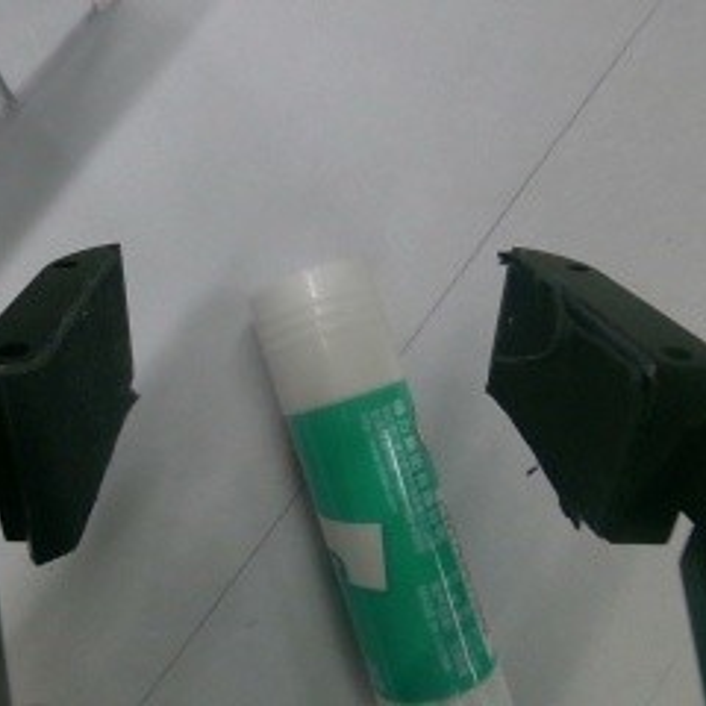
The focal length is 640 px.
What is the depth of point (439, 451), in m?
0.143
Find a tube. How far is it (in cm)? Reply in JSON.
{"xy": [327, 348], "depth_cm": 11.8}
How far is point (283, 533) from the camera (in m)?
0.137
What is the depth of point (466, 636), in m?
0.116
